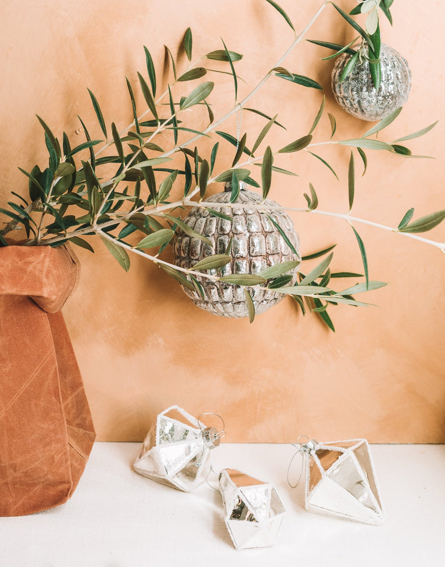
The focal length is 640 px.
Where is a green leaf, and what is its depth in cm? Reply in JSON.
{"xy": [363, 254], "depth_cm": 45.2}
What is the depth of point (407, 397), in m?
0.610
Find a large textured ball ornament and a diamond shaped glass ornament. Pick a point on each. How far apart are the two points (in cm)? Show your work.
Large textured ball ornament: pixel (242, 251), depth ≈ 47.9 cm
Diamond shaped glass ornament: pixel (342, 481), depth ≈ 50.8 cm
Gap across the image ≈ 19.8 cm
Depth gap = 50.8 - 47.9 = 2.9 cm
Distance = √(gap across the image² + depth gap²) = √(19.8² + 2.9²) = 20.0 cm
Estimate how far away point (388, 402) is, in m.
0.610
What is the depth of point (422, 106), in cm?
55.3
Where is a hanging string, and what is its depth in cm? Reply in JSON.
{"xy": [303, 451], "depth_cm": 52.9}
